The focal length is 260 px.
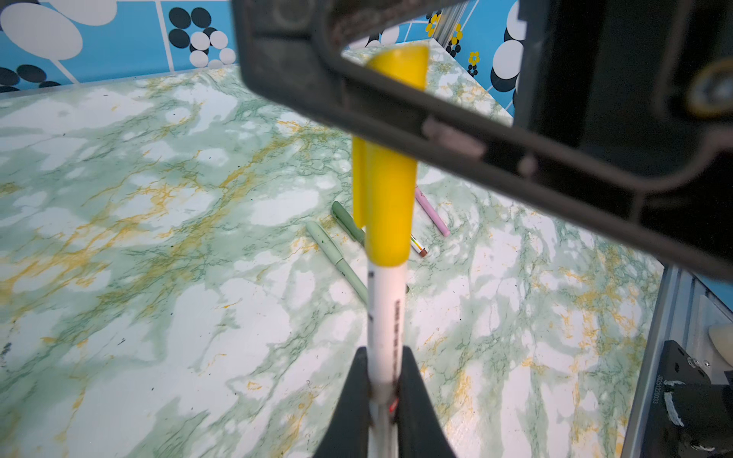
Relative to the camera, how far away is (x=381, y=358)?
0.236ft

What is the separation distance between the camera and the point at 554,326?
35.6 cm

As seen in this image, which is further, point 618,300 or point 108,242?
point 618,300

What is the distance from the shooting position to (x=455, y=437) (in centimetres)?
25.4

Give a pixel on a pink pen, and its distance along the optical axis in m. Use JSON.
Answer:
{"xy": [432, 214], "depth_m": 0.374}

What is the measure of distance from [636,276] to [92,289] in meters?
0.749

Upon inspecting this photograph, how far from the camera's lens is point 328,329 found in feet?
0.869

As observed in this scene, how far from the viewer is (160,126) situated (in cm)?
31.3

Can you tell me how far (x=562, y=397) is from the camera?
1.015ft

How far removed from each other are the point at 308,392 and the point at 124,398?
0.137 metres

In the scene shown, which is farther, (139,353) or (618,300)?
(618,300)

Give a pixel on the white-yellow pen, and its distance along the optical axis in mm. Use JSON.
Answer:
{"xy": [385, 317], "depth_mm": 68}

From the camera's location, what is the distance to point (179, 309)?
0.767ft

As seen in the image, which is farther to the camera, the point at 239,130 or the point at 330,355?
the point at 239,130

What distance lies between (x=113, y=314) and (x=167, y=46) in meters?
0.339

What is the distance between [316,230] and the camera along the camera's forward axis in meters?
0.299

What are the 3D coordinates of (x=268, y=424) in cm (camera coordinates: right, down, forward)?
(-9.6, 16.7, 21.6)

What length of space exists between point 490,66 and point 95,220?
77.3cm

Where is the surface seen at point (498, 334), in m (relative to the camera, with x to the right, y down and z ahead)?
(0.146, 0.144, 0.323)

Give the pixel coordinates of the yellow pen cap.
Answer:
[388,199]
